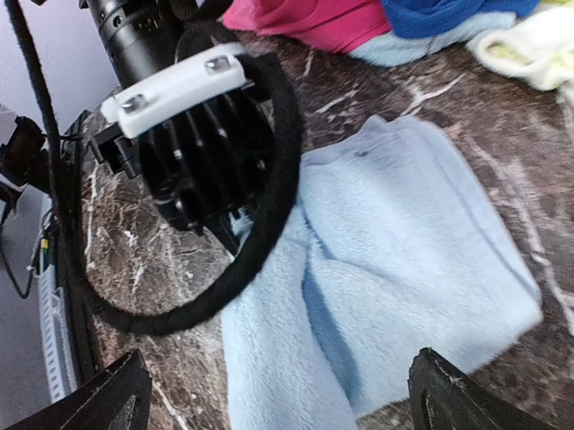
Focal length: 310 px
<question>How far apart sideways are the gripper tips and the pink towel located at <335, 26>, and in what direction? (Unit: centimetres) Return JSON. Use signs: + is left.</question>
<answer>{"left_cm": -4.9}</answer>
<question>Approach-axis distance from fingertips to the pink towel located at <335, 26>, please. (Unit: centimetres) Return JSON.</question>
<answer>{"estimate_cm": 21.9}</answer>
